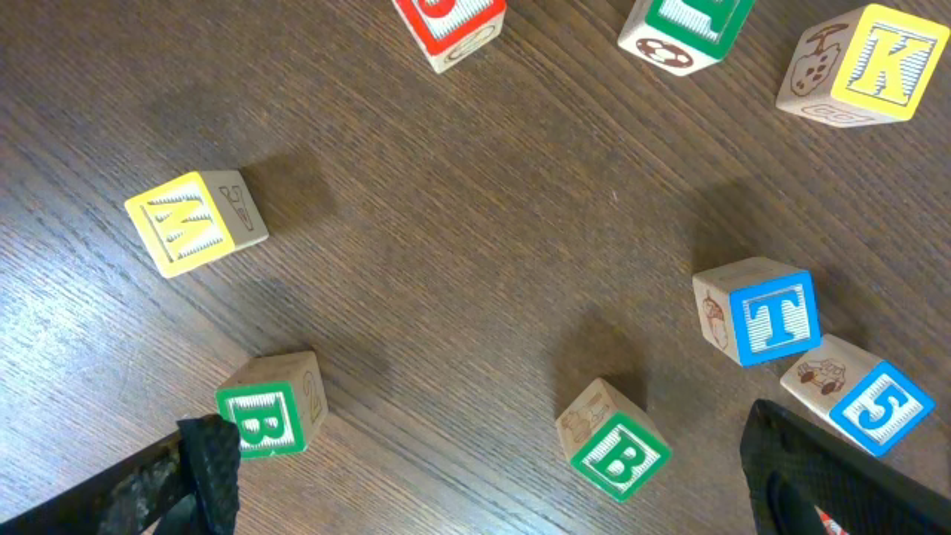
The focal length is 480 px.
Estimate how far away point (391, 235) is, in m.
0.201
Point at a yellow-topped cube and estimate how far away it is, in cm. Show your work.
Position in the image: (196, 217)
Edge pixels: (178, 179), (214, 259)
Apparent span = sqrt((214 - 178)**2 + (259 - 179)**2) = 88 px
Actual span ~ 3.0 cm
Distance = focal length * actual span / apparent span = 480 * 3.0 / 88 = 16.4 cm
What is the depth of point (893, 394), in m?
0.182
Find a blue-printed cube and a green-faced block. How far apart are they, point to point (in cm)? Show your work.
Blue-printed cube: at (754, 294), depth ~ 17.4 cm
Green-faced block: at (272, 400), depth ~ 18.2 cm
Gap in the image plane ~ 18.3 cm
Depth gap = 18.2 - 17.4 = 0.8 cm
Distance = sqrt(gap in the image plane**2 + depth gap**2) = sqrt(18.3**2 + 0.8**2) = 18.3 cm
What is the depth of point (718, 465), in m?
0.223
